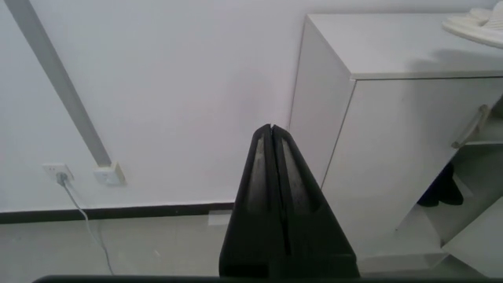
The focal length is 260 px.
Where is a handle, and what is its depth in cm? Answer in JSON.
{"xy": [484, 110], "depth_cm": 41.6}
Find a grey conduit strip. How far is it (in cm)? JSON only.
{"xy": [23, 12], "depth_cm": 53.0}
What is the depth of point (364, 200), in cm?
57.3
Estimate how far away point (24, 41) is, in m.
0.57
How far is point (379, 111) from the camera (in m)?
0.39
